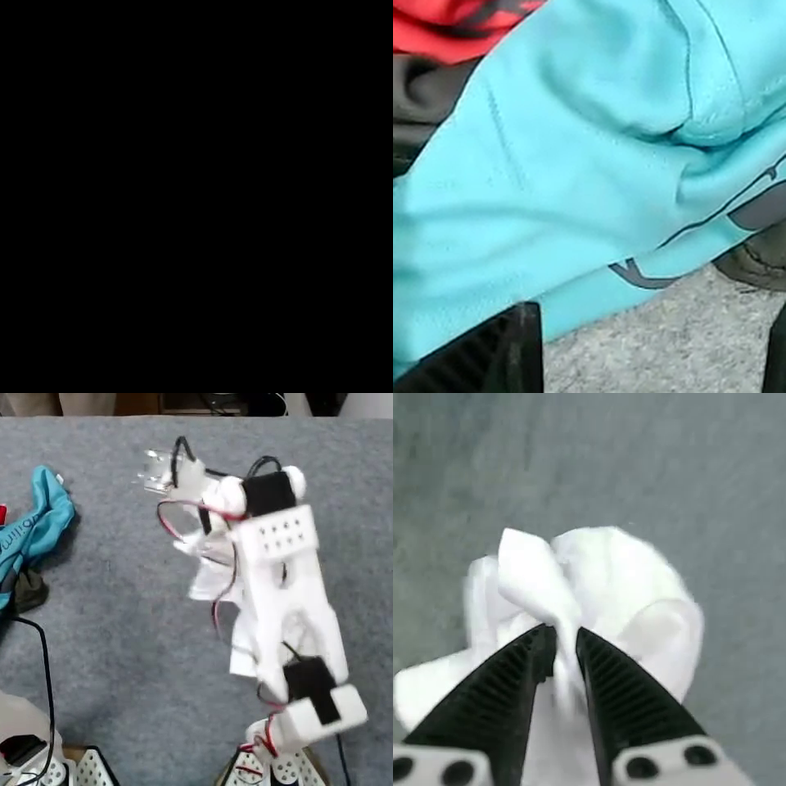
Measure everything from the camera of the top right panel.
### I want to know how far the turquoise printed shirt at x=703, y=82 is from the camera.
17 centimetres

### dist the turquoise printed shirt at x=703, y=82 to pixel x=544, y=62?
4 centimetres

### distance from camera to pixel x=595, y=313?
21 centimetres

